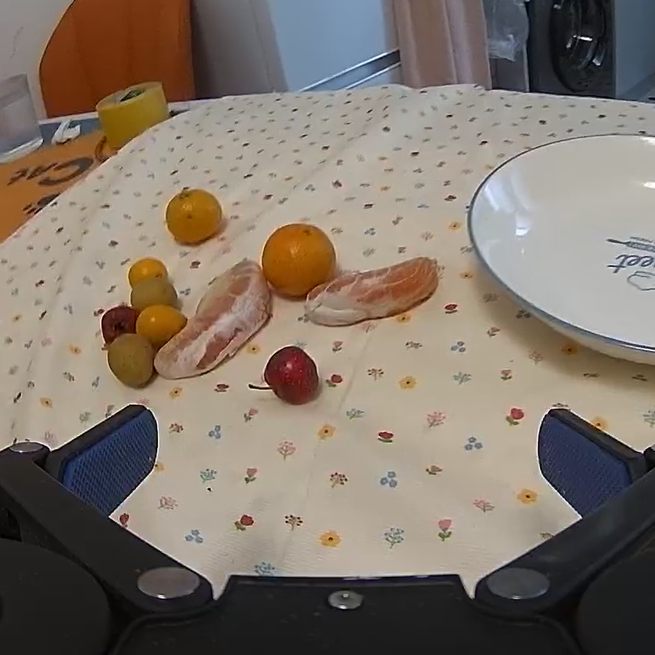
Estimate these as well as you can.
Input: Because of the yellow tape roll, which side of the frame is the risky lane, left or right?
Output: Left
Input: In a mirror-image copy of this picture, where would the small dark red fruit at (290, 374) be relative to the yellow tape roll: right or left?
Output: Left
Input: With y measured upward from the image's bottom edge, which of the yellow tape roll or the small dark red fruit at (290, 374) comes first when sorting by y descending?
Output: The yellow tape roll
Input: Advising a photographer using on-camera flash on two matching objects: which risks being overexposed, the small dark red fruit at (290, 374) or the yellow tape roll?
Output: The small dark red fruit
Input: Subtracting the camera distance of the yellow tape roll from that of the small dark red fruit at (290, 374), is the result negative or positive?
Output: Negative
